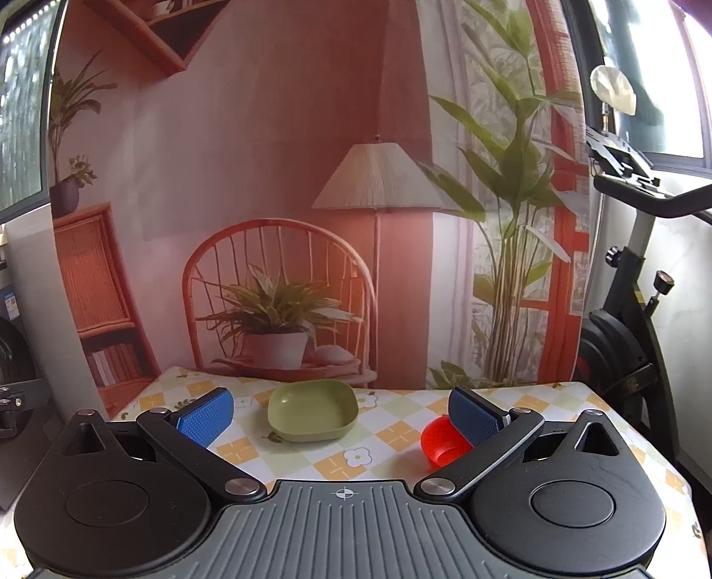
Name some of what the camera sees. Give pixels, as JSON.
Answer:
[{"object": "exercise bike", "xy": [632, 312]}]

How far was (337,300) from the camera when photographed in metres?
0.68

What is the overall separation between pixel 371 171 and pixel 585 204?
0.50m

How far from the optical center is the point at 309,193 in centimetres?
58.2

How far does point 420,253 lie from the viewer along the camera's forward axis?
633mm

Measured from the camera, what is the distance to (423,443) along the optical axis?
409 mm

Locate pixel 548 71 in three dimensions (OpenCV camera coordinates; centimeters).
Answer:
(45.1, -51.9, 47.4)

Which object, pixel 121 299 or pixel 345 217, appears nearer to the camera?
pixel 345 217

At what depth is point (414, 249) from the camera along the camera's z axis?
0.63 meters

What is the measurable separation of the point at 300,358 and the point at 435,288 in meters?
0.33

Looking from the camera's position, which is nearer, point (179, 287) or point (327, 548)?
point (327, 548)

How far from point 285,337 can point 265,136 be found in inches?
16.45

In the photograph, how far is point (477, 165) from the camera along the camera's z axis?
0.56 m

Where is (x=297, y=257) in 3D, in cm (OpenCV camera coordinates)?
(-8.5, -10.4, 63.5)

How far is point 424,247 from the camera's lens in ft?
2.06

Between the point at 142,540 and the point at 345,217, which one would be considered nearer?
the point at 142,540

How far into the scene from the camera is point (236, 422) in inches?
21.25

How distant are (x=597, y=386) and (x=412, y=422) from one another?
58.2 centimetres
